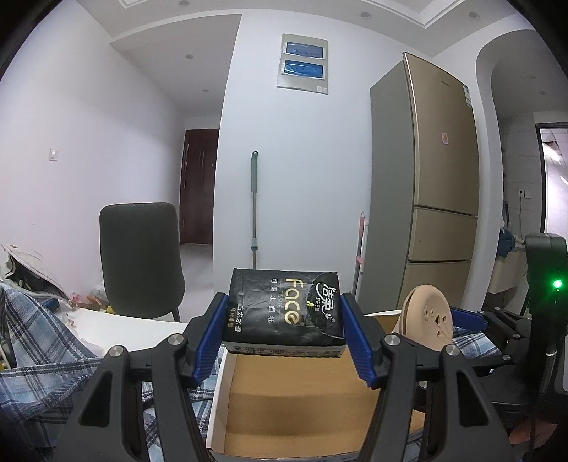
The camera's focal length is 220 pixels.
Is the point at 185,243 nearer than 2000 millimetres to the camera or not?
no

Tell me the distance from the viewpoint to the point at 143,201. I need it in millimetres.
2395 millimetres

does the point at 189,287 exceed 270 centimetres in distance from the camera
no

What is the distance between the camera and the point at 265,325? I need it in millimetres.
101 millimetres

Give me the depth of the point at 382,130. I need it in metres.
1.070 metres

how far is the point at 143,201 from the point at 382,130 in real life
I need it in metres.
2.763 metres

